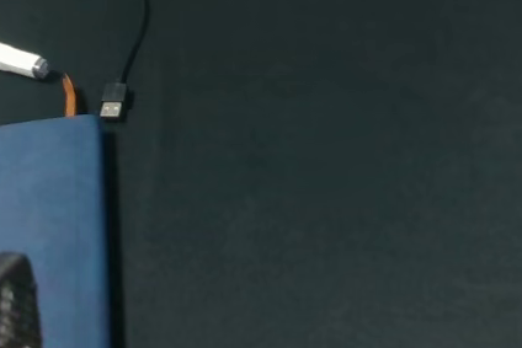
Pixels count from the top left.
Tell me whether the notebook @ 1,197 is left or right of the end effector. left
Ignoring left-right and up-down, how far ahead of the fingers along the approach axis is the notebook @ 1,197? 25.2 cm
